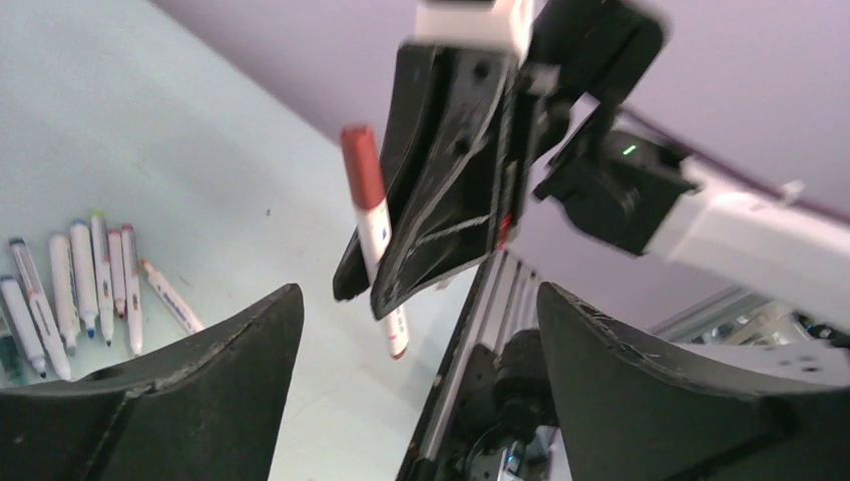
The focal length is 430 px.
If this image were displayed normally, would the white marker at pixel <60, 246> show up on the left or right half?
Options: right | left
left
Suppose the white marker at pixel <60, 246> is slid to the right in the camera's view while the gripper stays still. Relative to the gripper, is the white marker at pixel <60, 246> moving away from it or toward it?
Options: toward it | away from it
toward it
